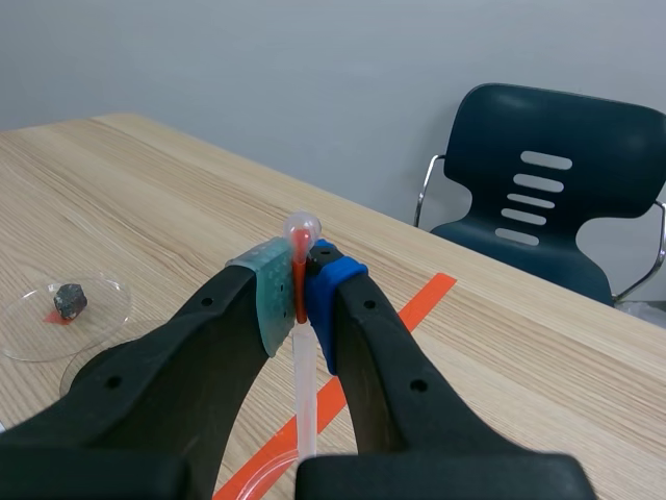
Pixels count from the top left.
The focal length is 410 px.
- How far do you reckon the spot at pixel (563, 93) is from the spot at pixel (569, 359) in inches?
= 28.8
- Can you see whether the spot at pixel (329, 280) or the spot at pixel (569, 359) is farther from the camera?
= spot at pixel (569, 359)
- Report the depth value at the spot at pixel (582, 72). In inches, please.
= 34.0
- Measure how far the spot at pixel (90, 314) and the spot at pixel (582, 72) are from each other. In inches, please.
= 39.4
